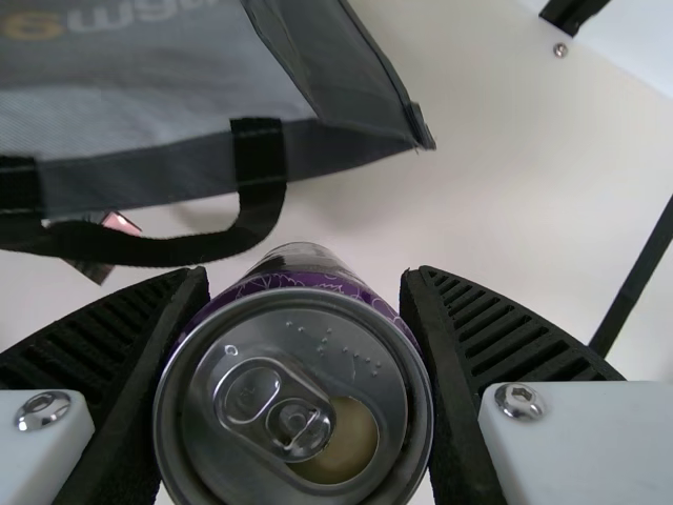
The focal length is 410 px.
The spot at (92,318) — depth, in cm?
8.8

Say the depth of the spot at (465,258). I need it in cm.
36.5

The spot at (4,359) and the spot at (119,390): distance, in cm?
2.2

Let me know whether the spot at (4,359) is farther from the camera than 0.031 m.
yep

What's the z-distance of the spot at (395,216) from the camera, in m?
0.365

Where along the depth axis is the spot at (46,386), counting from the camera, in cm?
7.1

